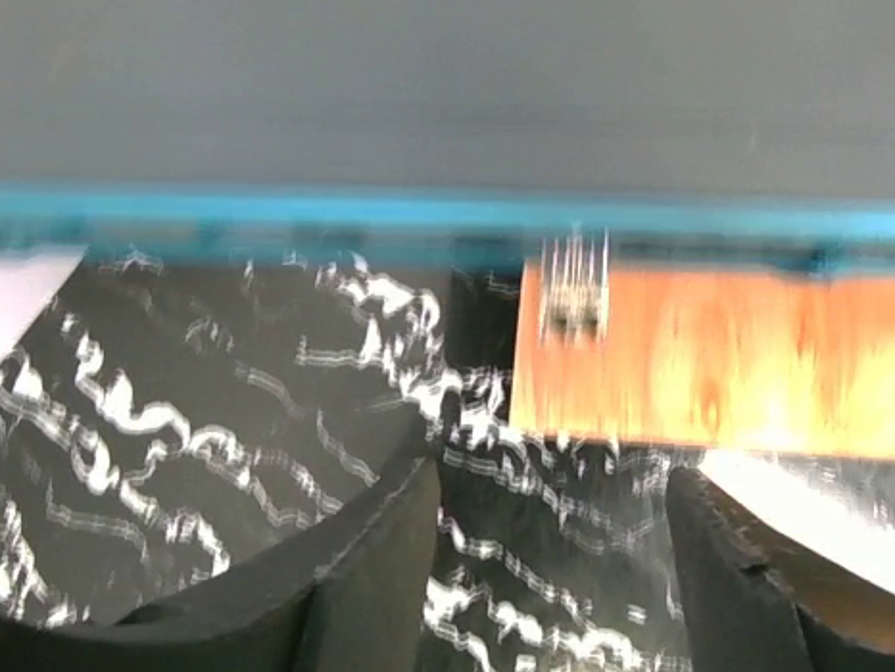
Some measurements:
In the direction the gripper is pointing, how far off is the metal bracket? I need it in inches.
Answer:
1.1 in.
